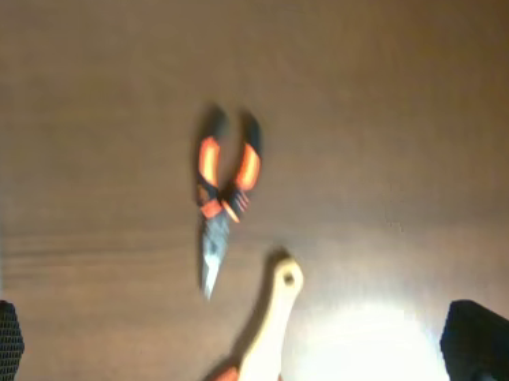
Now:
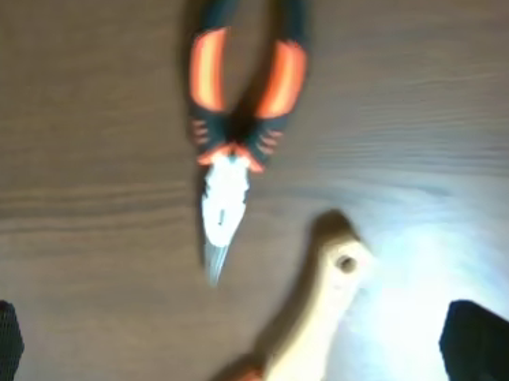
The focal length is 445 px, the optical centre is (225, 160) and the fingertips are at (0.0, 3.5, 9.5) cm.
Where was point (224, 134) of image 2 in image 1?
[217, 197]
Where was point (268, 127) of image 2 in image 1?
[242, 194]
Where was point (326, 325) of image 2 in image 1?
[279, 324]
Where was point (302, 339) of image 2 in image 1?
[262, 334]
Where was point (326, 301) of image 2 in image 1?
[277, 307]
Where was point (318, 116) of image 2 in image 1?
[269, 191]
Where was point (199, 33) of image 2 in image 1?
[205, 139]
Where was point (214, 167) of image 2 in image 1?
[211, 215]
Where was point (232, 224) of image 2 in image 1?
[220, 255]
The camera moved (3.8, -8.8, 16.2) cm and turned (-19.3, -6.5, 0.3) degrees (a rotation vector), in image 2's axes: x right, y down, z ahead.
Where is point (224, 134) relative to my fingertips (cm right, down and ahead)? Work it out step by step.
Match in image 1: (217, 197)
Lens distortion: small
With the camera's turn undone = (217, 197) rotated by (19.3, 6.5, -0.3) degrees = (268, 44)
Parallax in y = 44 − 134 = -90 px
Pixels from centre = 44 − 160 = -116 px
Depth = (focal length × move down − pixels from centre × move ahead) ÷ parallax = (445 × (-8.8) − (-116) × 16.2) ÷ (-90) = (-3916 − (-1879.2)) ÷ (-90) = -2036.8 ÷ (-90) = 22.6 cm
Right of the camera = (x − centre x) × depth ÷ focal length = (224 − 225) × 22.6 ÷ 445 = -0.1 cm
Down from the camera = (y − centre y) × depth ÷ focal length = (134 − 160) × 22.6 ÷ 445 = -1.3 cm
From the fingertips = (right, down, depth) − fingertips = (-0.1, -1.3, 22.6) − (0.0, 3.5, 9.5) = (-0.1, -4.8, 13.1) cm
Is that point where the fingertips would close? no
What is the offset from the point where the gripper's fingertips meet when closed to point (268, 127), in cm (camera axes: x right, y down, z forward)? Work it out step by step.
Match in image 1: (242, 194)
Lens distortion: small
With the camera's turn undone = (242, 194) rotated by (19.3, 6.5, -0.3) degrees = (295, 40)
Parallax in y = 40 − 127 = -87 px
Pixels from centre = 40 − 160 = -120 px
Depth = (focal length × move down − pixels from centre × move ahead) ÷ parallax = (445 × (-8.8) − (-120) × 16.2) ÷ (-87) = (-3916 − (-1944)) ÷ (-87) = -1972 ÷ (-87) = 22.7 cm
Right of the camera = (x − centre x) × depth ÷ focal length = (268 − 225) × 22.7 ÷ 445 = 2.2 cm
Down from the camera = (y − centre y) × depth ÷ focal length = (127 − 160) × 22.7 ÷ 445 = -1.7 cm
From the fingertips = (right, down, depth) − fingertips = (2.2, -1.7, 22.7) − (0.0, 3.5, 9.5) = (2.2, -5.2, 13.2) cm
Is that point where the fingertips would close? no
